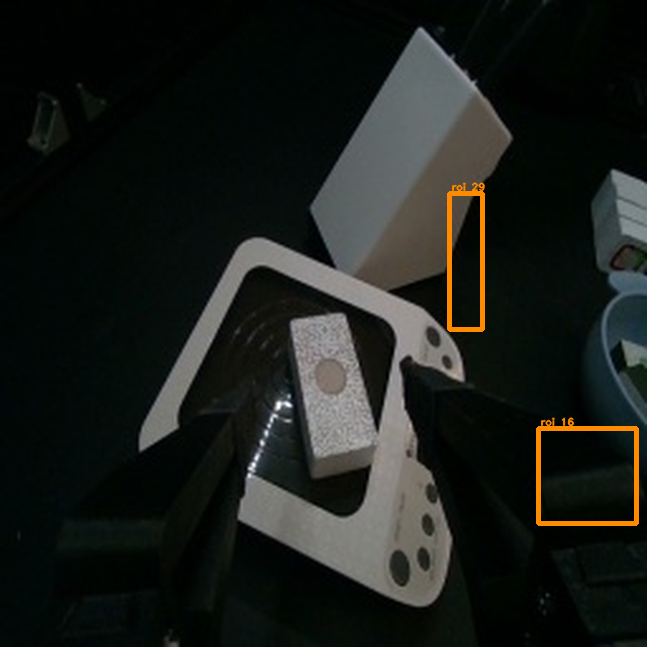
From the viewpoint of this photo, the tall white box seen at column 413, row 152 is 26.4 centimeters away.
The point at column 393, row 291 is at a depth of 32.9 centimeters.
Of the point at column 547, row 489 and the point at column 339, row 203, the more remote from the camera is the point at column 339, row 203.
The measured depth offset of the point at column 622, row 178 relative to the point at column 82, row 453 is 15.1 centimeters.
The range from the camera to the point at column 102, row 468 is 23.7 centimeters.
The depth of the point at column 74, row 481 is 23.1 centimeters.
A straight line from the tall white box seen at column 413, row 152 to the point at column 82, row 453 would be 25.4 centimeters long.
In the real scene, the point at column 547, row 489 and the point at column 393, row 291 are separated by 26.1 centimeters, point to point.
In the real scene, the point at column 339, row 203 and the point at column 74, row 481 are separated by 22.8 centimeters, point to point.
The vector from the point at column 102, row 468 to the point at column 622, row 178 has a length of 49.0 centimeters.
